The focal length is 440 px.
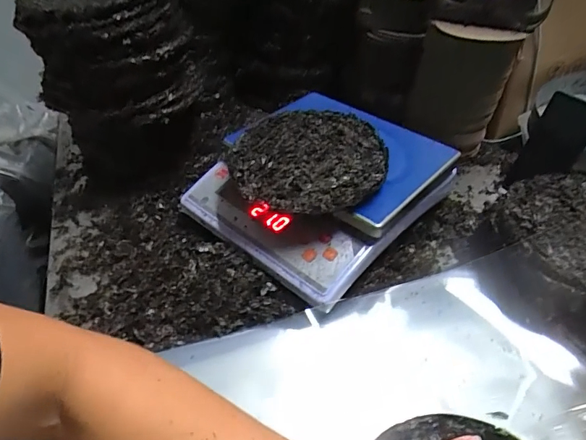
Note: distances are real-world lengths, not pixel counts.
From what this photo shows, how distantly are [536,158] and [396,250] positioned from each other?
11.01 inches

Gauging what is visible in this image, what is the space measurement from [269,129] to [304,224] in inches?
5.66

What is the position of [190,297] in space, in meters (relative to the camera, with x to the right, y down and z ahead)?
(-0.124, 0.094, 0.529)

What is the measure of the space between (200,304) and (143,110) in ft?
0.94

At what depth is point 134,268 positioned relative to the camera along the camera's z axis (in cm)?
59.2

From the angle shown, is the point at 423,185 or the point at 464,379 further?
the point at 423,185

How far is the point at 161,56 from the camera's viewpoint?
593 millimetres

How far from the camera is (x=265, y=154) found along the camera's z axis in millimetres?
574

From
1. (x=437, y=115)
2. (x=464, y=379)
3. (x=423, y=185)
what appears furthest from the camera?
(x=437, y=115)

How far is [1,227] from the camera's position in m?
0.70

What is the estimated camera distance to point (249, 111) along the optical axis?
90.0 centimetres

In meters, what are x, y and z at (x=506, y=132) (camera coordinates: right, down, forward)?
(0.398, -0.163, 0.819)

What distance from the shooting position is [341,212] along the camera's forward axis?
0.51 meters

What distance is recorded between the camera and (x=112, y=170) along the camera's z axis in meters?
0.85

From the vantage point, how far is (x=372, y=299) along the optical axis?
21.10 inches

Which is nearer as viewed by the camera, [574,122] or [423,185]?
[423,185]

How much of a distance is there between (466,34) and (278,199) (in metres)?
0.39

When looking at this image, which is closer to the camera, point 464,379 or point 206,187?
point 464,379

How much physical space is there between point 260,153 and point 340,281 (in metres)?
0.20

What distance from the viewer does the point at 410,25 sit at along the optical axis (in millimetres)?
731

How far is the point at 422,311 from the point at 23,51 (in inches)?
40.92

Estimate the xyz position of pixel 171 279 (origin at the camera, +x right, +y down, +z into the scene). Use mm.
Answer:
(-156, 77, 566)

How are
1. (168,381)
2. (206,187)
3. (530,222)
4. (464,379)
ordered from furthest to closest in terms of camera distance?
1. (206,187)
2. (530,222)
3. (464,379)
4. (168,381)
